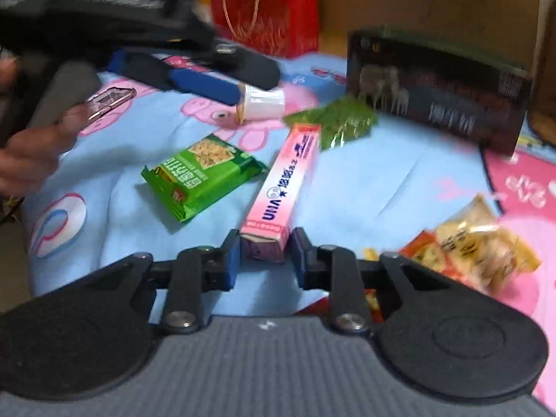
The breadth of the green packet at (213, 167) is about 6.8 cm.
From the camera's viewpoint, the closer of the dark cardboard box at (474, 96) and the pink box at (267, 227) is the pink box.
